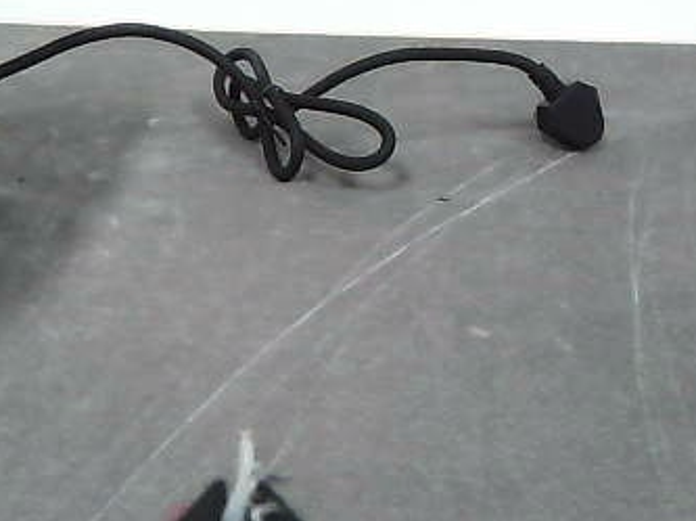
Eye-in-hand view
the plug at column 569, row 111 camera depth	0.548 m
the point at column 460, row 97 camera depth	0.623 m
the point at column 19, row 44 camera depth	0.689 m
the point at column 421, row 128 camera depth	0.580 m
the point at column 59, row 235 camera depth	0.443 m
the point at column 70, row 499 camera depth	0.291 m
